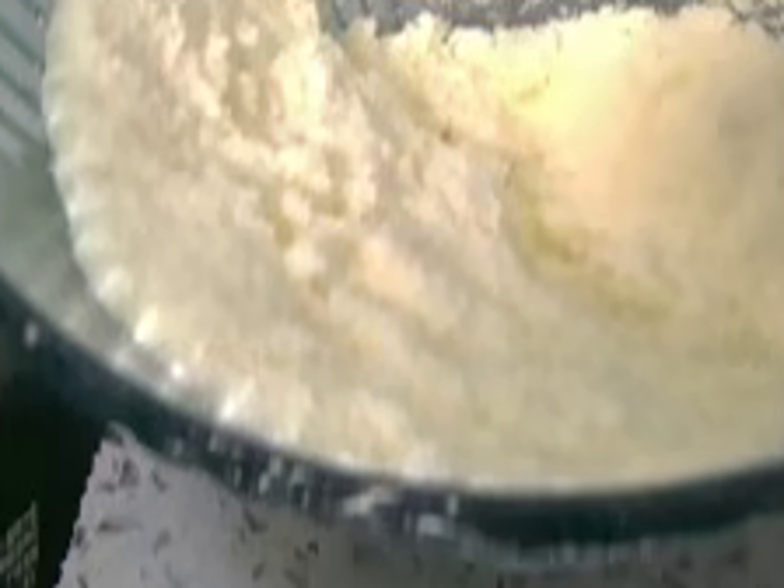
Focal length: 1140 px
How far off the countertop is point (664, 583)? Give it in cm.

0.0

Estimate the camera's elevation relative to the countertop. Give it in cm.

16.1

